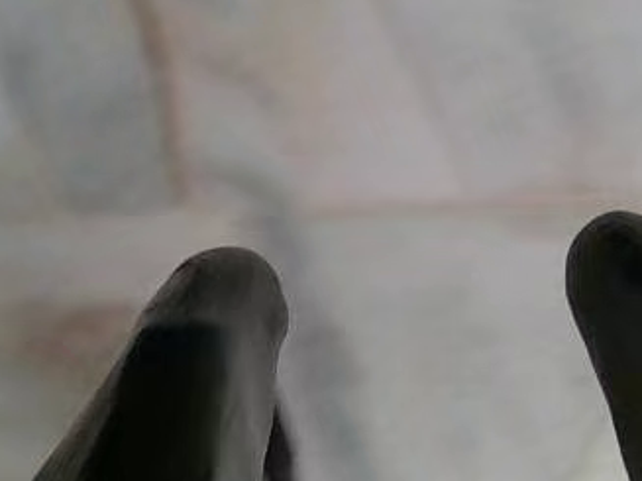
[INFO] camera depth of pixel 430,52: 63.8 centimeters.
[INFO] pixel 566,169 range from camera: 62.1 centimeters.
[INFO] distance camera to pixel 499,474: 61.0 centimeters.
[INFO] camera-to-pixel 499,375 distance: 61.3 centimeters.
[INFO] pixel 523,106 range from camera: 62.8 centimeters.
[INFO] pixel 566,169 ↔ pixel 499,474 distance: 24.4 centimeters.
